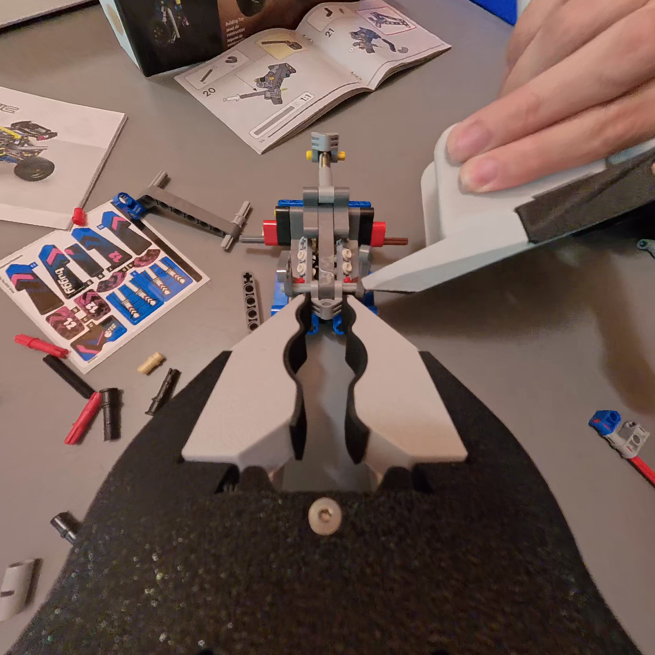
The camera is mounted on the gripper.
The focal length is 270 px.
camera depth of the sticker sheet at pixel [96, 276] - 16 centimeters
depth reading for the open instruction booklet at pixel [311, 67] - 24 centimeters
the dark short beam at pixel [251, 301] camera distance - 16 centimeters
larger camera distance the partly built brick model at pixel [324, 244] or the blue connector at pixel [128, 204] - The blue connector
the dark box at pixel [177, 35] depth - 21 centimeters
